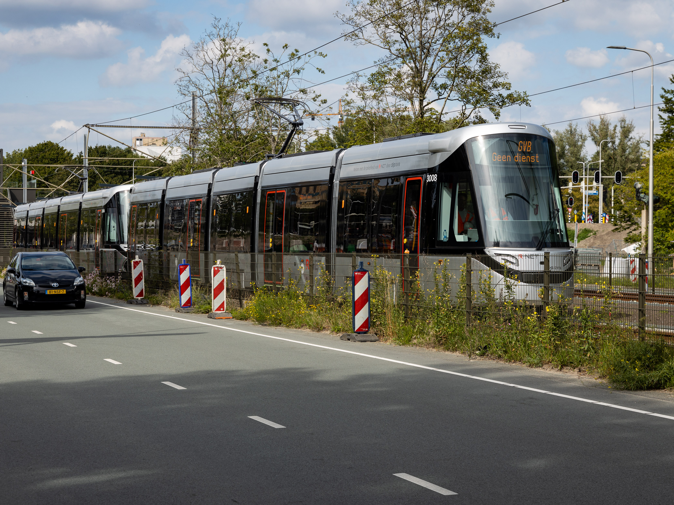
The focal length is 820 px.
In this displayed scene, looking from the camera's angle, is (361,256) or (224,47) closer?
(361,256)

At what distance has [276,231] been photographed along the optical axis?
2046 centimetres

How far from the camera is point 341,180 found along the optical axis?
17972mm

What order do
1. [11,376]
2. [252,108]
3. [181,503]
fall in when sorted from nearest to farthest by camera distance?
[181,503]
[11,376]
[252,108]

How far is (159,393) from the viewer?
8910 millimetres

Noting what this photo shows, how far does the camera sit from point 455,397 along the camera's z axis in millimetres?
8832

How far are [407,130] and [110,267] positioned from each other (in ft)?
39.1

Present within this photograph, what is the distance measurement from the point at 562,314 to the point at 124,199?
22270mm

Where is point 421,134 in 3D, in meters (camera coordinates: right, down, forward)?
(1.66, -2.33, 16.21)

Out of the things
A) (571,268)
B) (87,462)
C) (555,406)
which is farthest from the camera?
(571,268)

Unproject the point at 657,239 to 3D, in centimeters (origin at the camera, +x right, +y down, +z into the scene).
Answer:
(1662, -66, 4294)

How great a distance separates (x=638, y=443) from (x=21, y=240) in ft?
139

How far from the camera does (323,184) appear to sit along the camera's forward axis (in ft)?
60.8

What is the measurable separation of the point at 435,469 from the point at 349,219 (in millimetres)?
11957

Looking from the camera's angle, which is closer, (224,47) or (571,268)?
(571,268)

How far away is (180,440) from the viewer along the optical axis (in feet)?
22.1

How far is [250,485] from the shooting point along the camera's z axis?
5.46m

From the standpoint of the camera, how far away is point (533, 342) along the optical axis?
1149 centimetres

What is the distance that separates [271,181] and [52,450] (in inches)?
584

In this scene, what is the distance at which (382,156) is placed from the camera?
16.8m

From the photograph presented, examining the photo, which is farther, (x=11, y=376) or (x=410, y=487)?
(x=11, y=376)

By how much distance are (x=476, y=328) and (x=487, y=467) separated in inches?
269

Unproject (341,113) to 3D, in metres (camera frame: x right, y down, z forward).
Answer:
(0.20, -5.79, 34.26)
